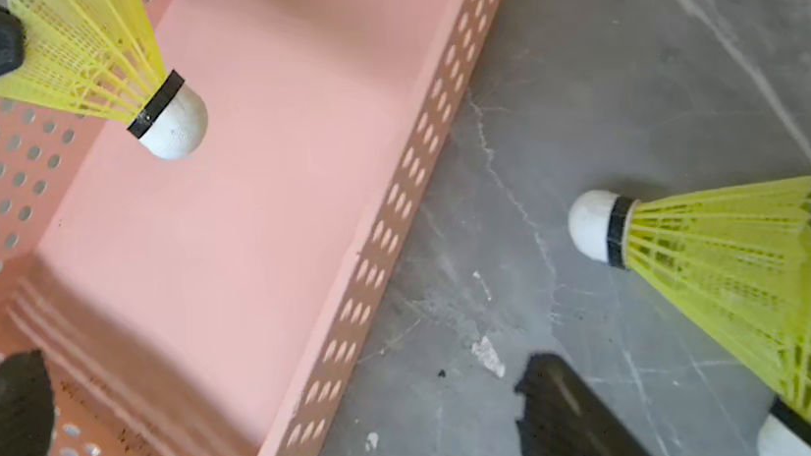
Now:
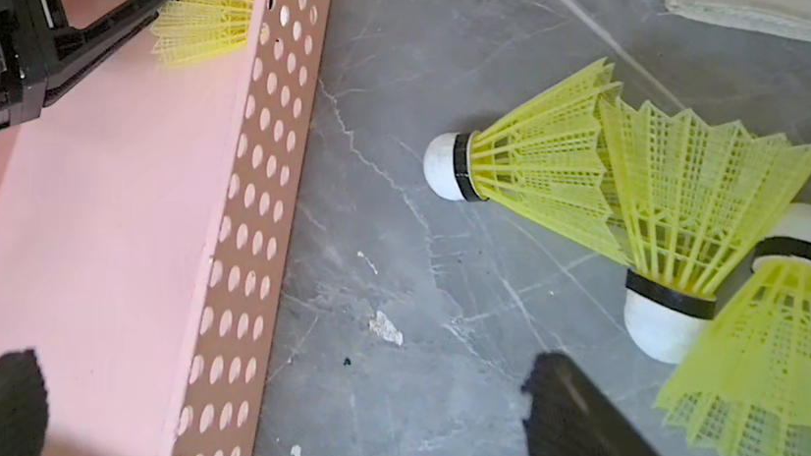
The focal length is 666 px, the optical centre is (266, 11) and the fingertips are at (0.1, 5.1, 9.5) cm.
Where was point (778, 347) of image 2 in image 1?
out of view
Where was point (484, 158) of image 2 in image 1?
[645, 233]
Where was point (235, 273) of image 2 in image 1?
[364, 266]
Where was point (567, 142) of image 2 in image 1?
[754, 256]
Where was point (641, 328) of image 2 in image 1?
out of view
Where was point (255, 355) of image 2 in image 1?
[356, 339]
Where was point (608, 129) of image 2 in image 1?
[803, 256]
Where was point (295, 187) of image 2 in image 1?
[424, 188]
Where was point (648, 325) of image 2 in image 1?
out of view
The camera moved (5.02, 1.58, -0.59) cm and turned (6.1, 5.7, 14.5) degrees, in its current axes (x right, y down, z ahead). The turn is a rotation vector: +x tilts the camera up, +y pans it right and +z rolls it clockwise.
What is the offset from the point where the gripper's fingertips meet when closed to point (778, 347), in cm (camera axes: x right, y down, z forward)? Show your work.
Match in image 1: out of view, so can't triangulate
Depth ≈ 19.6 cm
Right of the camera ≈ 15.1 cm
Down from the camera ≈ 9.2 cm
Offset = (right, down, depth) − fingertips = (15.1, 9.2, 19.6) − (0.1, 5.1, 9.5) = (15.0, 4.1, 10.1) cm
Would the fingertips close on that exact spot? no
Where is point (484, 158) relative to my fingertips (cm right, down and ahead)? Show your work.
Match in image 1: (645, 233)
Lens distortion: small
Corrected for the turn = (645, 233) rotated by (-6.1, -5.7, -14.5) degrees = (623, 206)
Shift in x = 623 − 484 = 139 px
Pixels from centre = 623 − 266 = 357 px
Depth = (focal length × move right − pixels from centre × move ahead) ÷ shift = (666 × 5.02 − 357 × (-0.59)) ÷ 139 = (3343.32 − (-210.63)) ÷ 139 = 3553.95 ÷ 139 = 25.6 cm
Right of the camera ≈ 8.3 cm
Down from the camera ≈ 5.2 cm
Offset = (right, down, depth) − fingertips = (8.3, 5.2, 25.6) − (0.1, 5.1, 9.5) = (8.2, 0.1, 16.1) cm
Would the fingertips close on that exact spot? no
